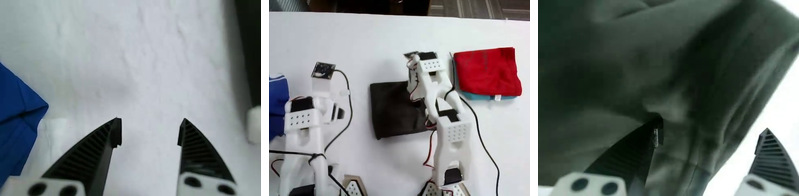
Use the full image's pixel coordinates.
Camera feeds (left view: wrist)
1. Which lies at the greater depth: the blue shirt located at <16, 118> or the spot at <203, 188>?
the blue shirt located at <16, 118>
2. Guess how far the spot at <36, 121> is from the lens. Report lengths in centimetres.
18.2 cm
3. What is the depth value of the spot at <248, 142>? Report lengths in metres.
0.175 m
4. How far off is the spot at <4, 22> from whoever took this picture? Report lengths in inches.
7.1 in
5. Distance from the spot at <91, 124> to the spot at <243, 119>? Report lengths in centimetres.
14.6 cm
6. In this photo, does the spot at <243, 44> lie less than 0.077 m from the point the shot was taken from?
no
